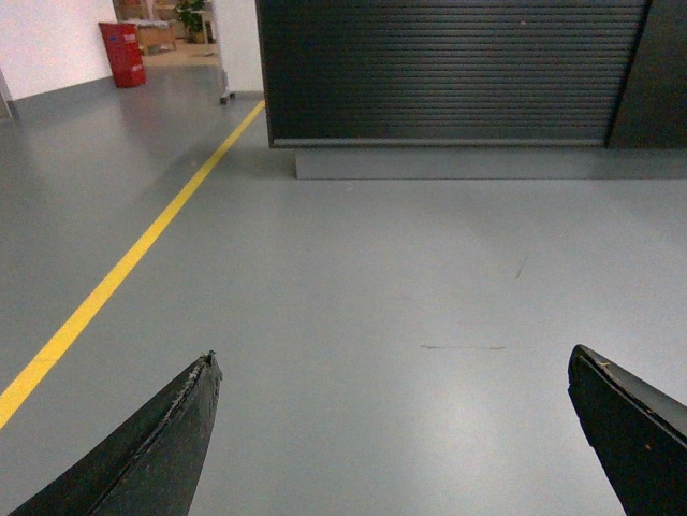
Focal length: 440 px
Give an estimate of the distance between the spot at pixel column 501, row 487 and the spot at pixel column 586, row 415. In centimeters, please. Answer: 71.2 cm.
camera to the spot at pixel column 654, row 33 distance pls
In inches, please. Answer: 60.8 in.
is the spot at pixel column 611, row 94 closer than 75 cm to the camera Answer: No.
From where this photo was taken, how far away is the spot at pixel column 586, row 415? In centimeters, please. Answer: 9.3 cm.
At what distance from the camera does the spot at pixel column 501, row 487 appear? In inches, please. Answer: 27.4 in.
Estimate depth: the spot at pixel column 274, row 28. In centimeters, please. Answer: 152.4 cm.
